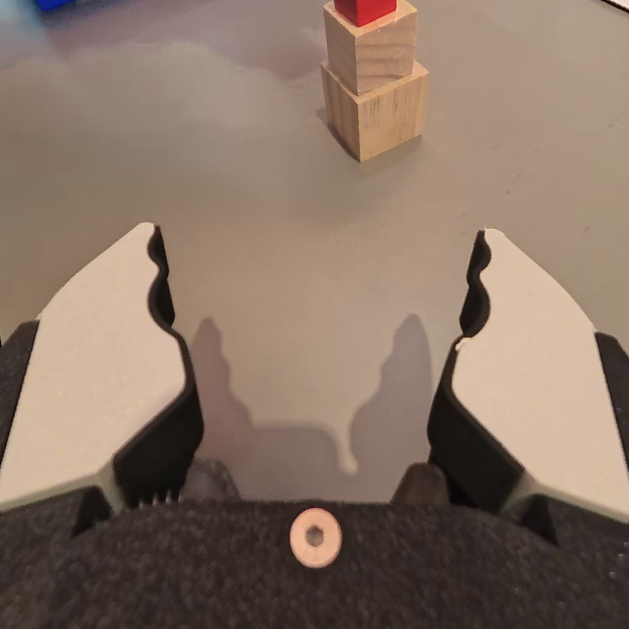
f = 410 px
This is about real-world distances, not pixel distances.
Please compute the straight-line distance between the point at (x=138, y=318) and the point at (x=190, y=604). Estimated: 5.3cm.
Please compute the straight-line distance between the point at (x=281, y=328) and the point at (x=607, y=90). Estimated: 28.5cm.
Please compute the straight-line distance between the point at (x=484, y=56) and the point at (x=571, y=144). Estimated: 10.8cm.
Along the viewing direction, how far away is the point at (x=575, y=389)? Around 7.5cm.
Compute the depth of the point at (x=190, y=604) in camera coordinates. Depth: 4.9cm.
